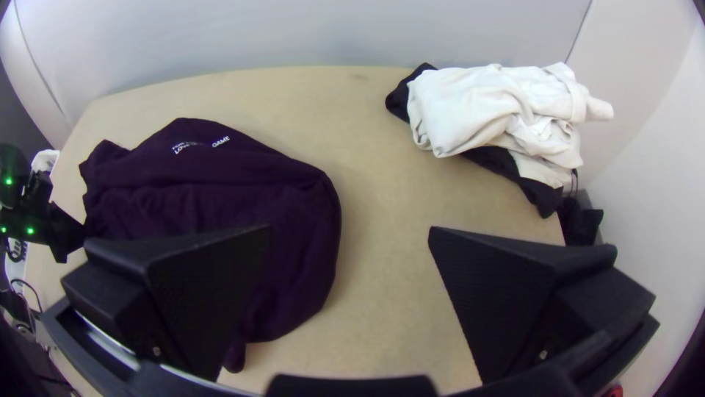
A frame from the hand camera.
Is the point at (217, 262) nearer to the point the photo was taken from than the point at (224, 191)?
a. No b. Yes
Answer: b. Yes
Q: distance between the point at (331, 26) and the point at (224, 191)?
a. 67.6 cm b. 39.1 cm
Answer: b. 39.1 cm
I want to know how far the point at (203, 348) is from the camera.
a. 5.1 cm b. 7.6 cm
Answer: a. 5.1 cm
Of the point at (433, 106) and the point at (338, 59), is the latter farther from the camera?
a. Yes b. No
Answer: a. Yes
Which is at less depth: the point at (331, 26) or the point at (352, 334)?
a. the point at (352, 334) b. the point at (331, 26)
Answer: a. the point at (352, 334)
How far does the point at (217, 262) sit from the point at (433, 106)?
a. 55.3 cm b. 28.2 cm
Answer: b. 28.2 cm
